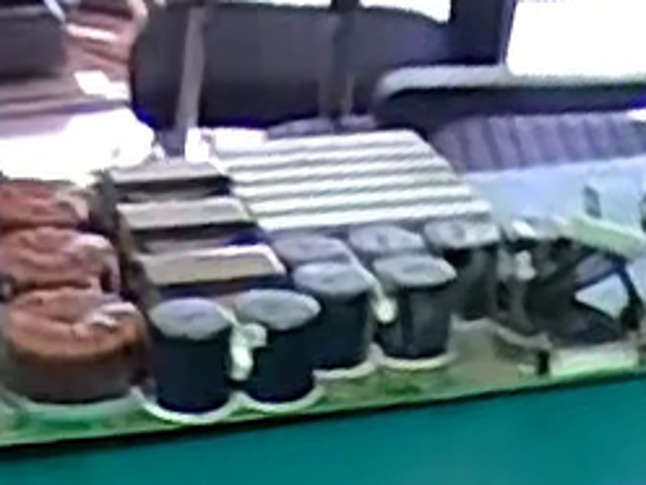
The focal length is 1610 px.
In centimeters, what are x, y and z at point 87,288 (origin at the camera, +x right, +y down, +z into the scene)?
(-8.7, 1.7, 59.5)

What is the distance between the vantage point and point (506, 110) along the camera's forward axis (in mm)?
1424

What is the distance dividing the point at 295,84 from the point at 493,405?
228.2 centimetres

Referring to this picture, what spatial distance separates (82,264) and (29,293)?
34 mm

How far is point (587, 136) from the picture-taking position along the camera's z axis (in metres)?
1.413

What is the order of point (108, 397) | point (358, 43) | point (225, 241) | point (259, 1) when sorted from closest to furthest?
point (108, 397) → point (225, 241) → point (358, 43) → point (259, 1)

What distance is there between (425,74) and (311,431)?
2.864 ft

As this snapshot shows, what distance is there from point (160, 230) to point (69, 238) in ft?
0.120

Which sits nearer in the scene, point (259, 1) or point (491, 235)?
point (491, 235)

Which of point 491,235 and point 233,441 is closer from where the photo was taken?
point 233,441

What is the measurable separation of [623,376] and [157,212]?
0.193 m

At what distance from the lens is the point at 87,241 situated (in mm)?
637

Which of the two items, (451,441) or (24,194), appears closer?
(451,441)

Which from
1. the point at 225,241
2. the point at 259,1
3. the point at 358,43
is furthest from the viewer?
the point at 259,1

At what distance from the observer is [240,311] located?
1.864ft

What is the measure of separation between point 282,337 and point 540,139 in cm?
90.7

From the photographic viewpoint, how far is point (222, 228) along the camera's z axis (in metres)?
0.647

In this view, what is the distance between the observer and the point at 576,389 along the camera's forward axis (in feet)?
1.979

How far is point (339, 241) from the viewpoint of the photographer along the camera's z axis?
2.072 feet

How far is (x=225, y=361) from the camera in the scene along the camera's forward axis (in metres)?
0.559

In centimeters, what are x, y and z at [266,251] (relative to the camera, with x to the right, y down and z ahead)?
(-2.1, 0.4, 61.9)

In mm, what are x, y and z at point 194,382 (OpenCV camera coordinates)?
(-44, 48, 556)

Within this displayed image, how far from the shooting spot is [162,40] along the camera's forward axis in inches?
96.73
